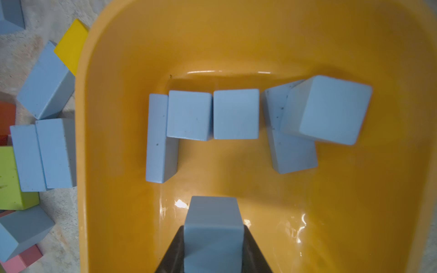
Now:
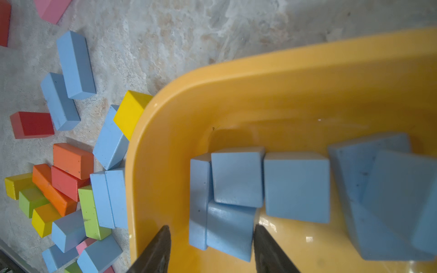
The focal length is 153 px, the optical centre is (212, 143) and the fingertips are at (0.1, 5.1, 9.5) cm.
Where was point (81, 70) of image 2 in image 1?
out of view
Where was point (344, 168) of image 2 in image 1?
[269, 104]
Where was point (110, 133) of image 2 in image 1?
[45, 72]
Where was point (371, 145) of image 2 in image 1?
[286, 87]
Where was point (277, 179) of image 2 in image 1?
[223, 108]
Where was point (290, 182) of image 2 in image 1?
[232, 108]
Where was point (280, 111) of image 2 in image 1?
[228, 63]
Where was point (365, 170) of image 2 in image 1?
[282, 106]
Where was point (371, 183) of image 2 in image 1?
[285, 113]
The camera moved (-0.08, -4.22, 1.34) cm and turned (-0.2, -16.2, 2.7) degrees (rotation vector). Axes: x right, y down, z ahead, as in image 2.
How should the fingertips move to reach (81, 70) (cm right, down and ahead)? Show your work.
Same point in image 1: out of view, so can't triangulate
Depth by eye ≈ 16.9 cm
Right of the camera ≈ -14.4 cm
Down from the camera ≈ -7.6 cm
From the fingertips = (right, down, depth) − fingertips = (-14.4, -7.6, 16.9) − (0.1, 5.1, 9.5) = (-14.5, -12.7, 7.4) cm
Between the fingers? no
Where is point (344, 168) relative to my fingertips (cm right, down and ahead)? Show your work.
Same point in image 1: (269, 104)
Lens distortion: small
With the camera's turn undone = (269, 104) rotated by (0.2, 16.2, -2.7) degrees = (323, 93)
Shift in y = 93 − 168 = -75 px
Pixels from centre = 93 − 143 = -50 px
Depth = (focal length × move down − pixels from centre × move ahead) / shift = (153 × (-4.22) − (-50) × 1.34) / (-75) = (-645.66 − (-67)) / (-75) = -578.66 / (-75) = 7.7 cm
Right of the camera = (x − centre x) × depth / focal length = (344 − 212) × 7.7 / 153 = 6.6 cm
Down from the camera = (y − centre y) × depth / focal length = (168 − 143) × 7.7 / 153 = 1.3 cm
From the fingertips = (right, down, depth) − fingertips = (6.6, 1.3, 7.7) − (0.1, 5.1, 9.5) = (6.5, -3.8, -1.8) cm
Between the fingers? no
